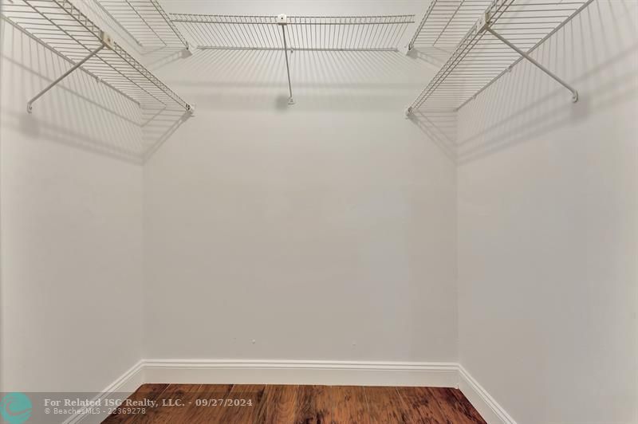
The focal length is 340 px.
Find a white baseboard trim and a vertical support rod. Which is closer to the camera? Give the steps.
White baseboard trim: pixel (300, 371), depth ≈ 177.3 cm
Vertical support rod: pixel (535, 64), depth ≈ 113.4 cm
Comparison: 113.4 < 177.3
Closer to the camera: vertical support rod
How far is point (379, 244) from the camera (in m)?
1.795
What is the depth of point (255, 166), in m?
1.810
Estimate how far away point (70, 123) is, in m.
1.376
